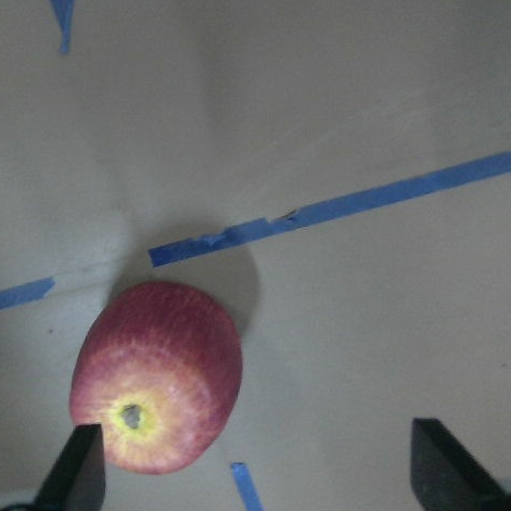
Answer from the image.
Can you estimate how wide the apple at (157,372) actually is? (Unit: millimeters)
67 mm wide.
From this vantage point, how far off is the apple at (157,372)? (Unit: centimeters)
Estimated at 19.4 cm.
